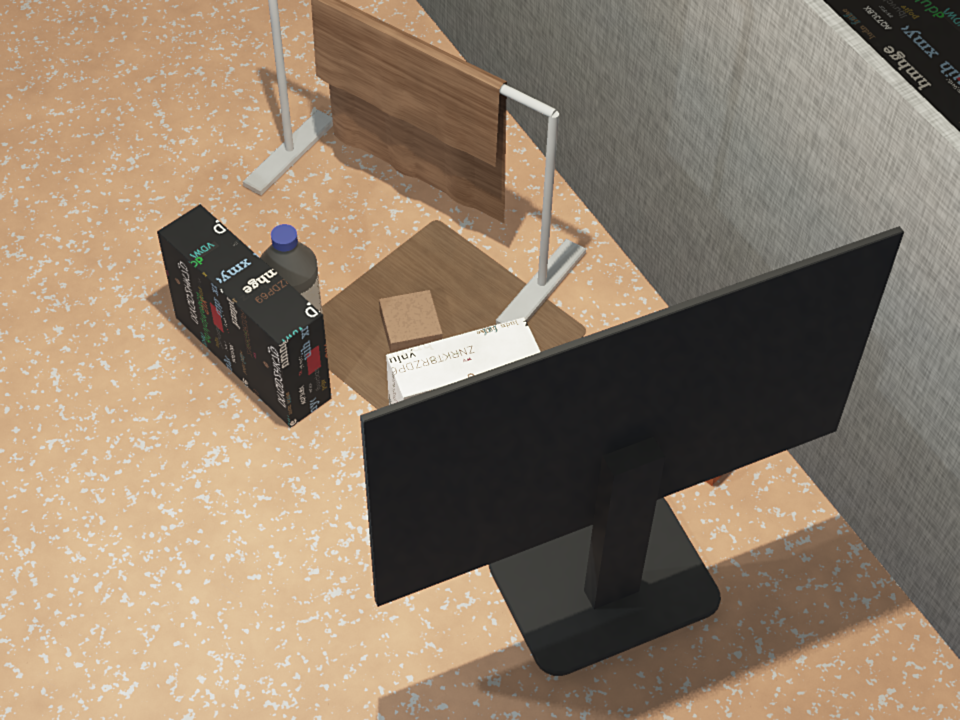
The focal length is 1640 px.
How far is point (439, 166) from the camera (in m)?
2.02
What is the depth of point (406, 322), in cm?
197.7
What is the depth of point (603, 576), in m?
1.72
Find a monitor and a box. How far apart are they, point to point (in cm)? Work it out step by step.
Monitor: pixel (614, 453), depth: about 156.9 cm
Box: pixel (410, 320), depth: about 197.9 cm
Difference across the image: about 25.4 cm
Depth difference = 197.9 - 156.9 = 41.0 cm
Total distance = sqrt(difference across the image^2 + depth difference^2) = sqrt(25.4^2 + 41.0^2) = 48.2 cm
